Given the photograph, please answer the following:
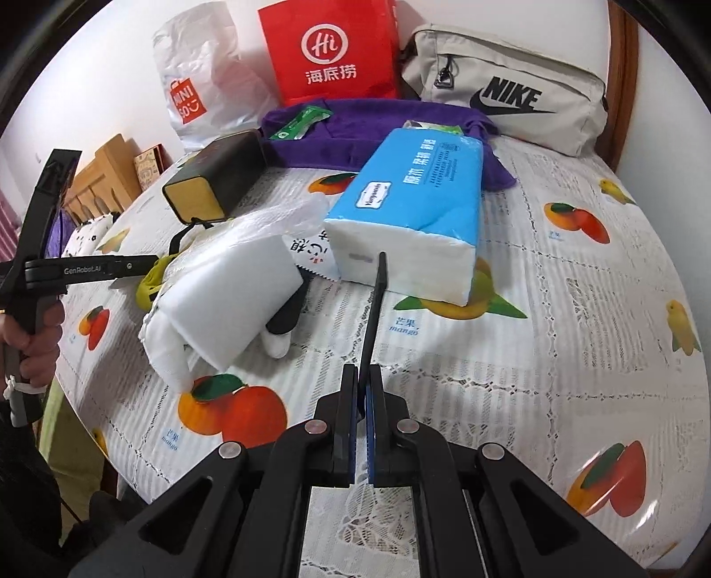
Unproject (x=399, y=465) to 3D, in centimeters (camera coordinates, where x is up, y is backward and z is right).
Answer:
(-4.2, -6.2, 1.0)

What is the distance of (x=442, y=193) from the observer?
0.147 metres

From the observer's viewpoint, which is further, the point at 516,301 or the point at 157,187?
the point at 157,187

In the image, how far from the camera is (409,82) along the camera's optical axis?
0.360 m

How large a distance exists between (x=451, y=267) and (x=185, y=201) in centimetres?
28.2

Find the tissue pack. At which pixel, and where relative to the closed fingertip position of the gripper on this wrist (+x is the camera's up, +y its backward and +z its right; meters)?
(417, 196), offset (0.097, -0.017, 0.031)

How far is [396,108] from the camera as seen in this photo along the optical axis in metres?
0.370

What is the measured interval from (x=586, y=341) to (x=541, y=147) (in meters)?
0.358

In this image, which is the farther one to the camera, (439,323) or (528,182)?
(528,182)

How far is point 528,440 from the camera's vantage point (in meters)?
0.112

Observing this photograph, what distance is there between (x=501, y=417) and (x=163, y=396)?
0.219 meters

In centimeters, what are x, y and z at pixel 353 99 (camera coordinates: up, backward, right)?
(35.7, -38.6, -1.4)

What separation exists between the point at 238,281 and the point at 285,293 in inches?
1.34

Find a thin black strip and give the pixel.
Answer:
(375, 307)

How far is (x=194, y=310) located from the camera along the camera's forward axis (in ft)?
0.409

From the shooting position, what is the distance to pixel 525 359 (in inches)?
5.53

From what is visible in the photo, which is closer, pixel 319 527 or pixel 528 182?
pixel 319 527

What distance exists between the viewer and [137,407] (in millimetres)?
145

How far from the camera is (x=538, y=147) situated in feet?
1.024
